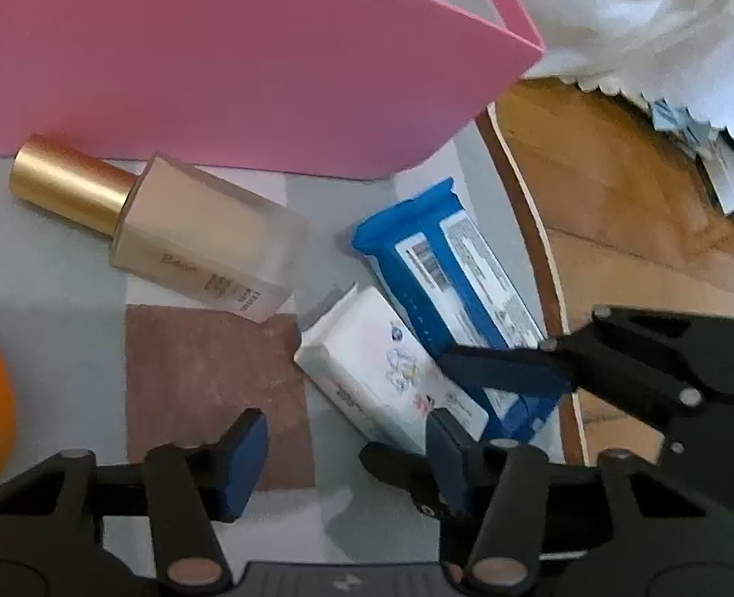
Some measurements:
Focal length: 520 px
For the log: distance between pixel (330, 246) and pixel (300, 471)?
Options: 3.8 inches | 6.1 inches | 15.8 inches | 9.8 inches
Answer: 3.8 inches
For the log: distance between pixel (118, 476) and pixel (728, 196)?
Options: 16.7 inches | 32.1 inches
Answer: 32.1 inches
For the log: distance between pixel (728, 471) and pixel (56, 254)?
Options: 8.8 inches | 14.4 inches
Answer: 8.8 inches
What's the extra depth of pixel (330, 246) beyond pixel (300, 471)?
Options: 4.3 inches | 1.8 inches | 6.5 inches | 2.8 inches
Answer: 1.8 inches
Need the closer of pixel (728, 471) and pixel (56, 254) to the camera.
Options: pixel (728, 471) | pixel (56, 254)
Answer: pixel (728, 471)
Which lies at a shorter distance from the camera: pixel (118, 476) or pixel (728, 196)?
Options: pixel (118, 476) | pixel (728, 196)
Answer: pixel (118, 476)
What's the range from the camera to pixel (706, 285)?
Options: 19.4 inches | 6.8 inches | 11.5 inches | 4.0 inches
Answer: 19.4 inches
